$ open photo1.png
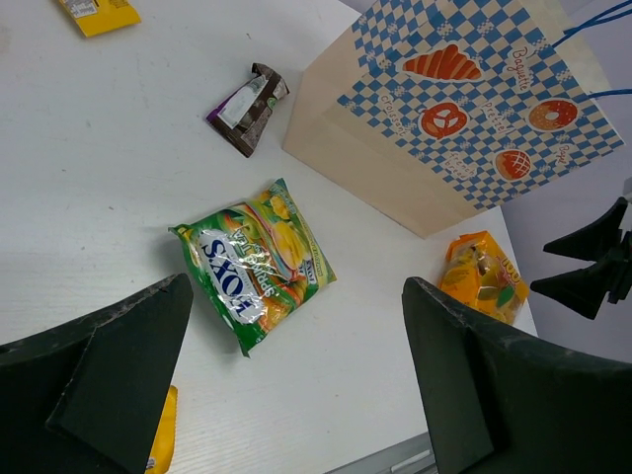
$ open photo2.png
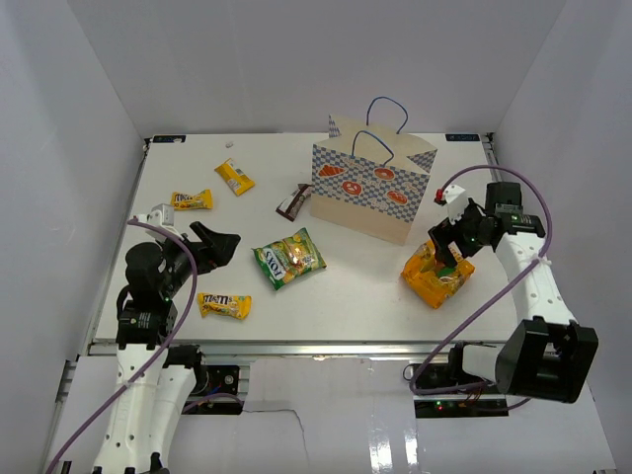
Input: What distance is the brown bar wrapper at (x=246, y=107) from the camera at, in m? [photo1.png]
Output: About 0.440 m.
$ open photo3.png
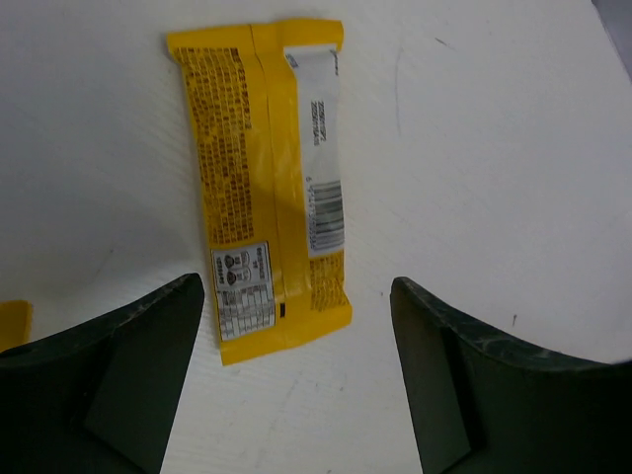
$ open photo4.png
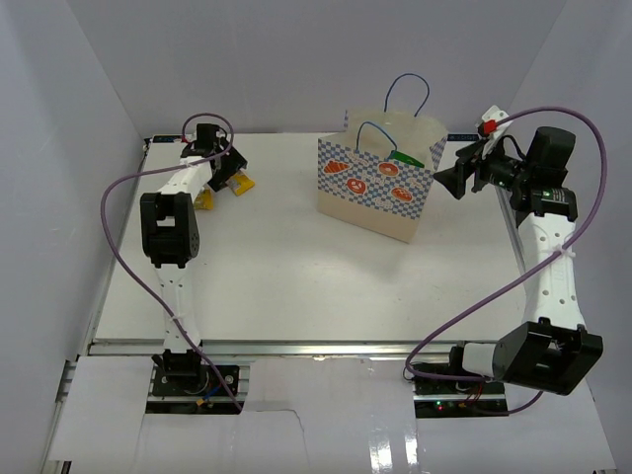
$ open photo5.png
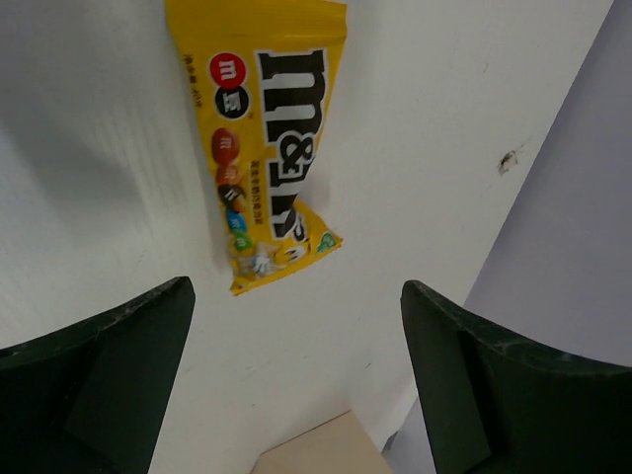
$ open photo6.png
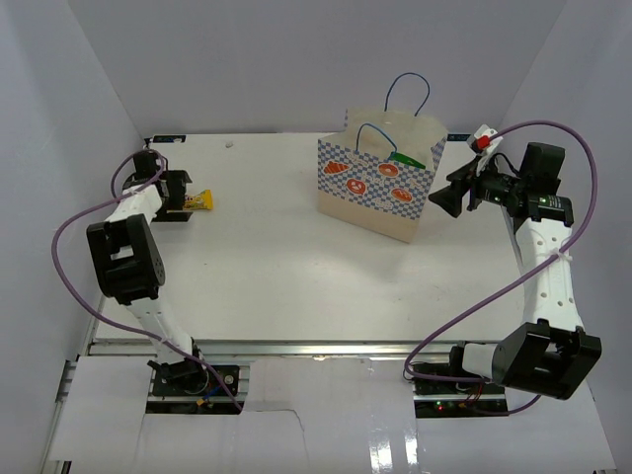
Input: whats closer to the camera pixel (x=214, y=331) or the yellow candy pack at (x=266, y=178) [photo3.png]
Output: The yellow candy pack at (x=266, y=178).
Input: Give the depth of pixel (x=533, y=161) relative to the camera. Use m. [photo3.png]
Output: About 0.231 m.
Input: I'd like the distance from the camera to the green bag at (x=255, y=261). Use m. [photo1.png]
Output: About 0.379 m.
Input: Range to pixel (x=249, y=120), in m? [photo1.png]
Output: About 0.443 m.
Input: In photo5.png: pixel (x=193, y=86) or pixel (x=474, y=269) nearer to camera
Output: Pixel (x=193, y=86).
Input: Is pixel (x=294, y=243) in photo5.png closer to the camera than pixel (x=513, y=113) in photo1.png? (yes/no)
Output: Yes.
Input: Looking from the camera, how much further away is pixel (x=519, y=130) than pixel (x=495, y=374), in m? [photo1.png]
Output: About 0.359 m.
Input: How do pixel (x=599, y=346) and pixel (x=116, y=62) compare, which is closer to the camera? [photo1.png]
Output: Pixel (x=116, y=62).
